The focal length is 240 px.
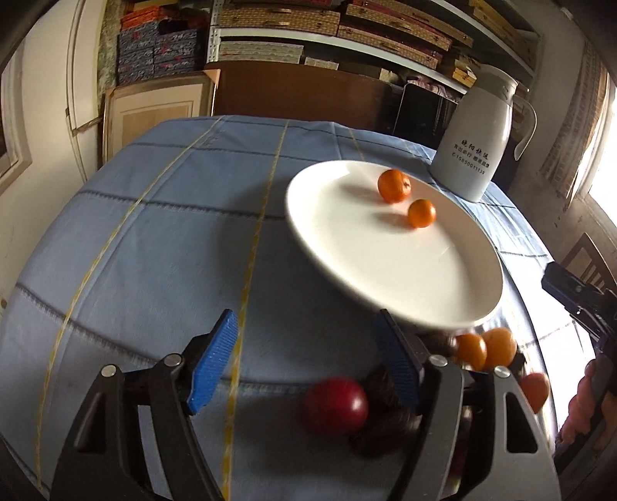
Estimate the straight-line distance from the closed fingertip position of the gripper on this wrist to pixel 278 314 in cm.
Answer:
4.7

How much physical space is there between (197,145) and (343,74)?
90.3 centimetres

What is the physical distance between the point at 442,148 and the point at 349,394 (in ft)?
1.63

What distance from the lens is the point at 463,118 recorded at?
331mm

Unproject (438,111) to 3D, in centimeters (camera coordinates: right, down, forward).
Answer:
(66.7, -71.5, 89.1)

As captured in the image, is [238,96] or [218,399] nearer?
[218,399]

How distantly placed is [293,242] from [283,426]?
0.526 feet

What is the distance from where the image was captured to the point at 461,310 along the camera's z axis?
18.5 cm

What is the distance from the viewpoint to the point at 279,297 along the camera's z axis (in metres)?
0.18

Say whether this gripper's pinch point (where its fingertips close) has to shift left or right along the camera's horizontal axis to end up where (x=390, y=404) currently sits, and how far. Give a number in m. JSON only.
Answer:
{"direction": "right", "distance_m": 0.050}

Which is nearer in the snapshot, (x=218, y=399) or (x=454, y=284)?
(x=218, y=399)

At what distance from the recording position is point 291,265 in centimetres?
20.7

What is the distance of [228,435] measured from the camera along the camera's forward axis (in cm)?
10.5

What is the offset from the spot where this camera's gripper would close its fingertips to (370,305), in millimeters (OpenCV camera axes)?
(42, -2, 15)

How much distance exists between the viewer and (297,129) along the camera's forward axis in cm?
47.1

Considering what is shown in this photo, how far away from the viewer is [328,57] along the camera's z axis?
2.844 ft

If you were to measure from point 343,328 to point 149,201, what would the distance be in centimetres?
25.2

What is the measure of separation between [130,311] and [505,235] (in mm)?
569

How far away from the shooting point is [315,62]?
0.85m

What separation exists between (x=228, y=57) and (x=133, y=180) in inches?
38.91

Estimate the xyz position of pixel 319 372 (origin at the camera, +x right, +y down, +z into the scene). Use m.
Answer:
(0.010, 0.080, 0.146)

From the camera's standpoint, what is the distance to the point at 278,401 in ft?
0.42

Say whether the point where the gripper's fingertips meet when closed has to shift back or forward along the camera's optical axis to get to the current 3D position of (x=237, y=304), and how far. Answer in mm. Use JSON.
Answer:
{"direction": "forward", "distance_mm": 41}

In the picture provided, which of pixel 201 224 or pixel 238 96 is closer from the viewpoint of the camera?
pixel 201 224

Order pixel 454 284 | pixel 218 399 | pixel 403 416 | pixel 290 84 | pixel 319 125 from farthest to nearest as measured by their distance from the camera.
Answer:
pixel 290 84 → pixel 319 125 → pixel 454 284 → pixel 218 399 → pixel 403 416

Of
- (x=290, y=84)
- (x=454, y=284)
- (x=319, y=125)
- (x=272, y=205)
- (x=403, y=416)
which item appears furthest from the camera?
(x=290, y=84)

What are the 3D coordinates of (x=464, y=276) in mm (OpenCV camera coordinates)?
(181, 25, 225)
